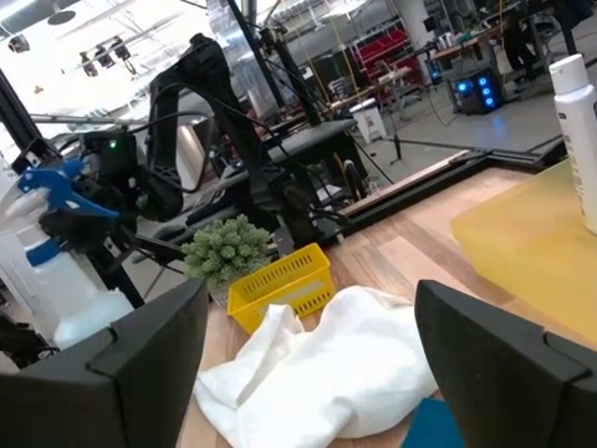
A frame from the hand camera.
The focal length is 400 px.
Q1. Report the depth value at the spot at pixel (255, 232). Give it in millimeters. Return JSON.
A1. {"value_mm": 666}

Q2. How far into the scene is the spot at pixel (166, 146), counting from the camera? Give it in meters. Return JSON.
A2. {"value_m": 0.612}

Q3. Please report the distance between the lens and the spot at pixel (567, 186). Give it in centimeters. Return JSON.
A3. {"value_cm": 48.9}

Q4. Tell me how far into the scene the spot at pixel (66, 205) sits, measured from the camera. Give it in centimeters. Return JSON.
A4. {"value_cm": 44.9}

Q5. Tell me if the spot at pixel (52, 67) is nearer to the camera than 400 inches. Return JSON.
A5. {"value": true}

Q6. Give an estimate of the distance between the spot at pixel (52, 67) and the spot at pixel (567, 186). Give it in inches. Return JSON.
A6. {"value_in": 195.1}

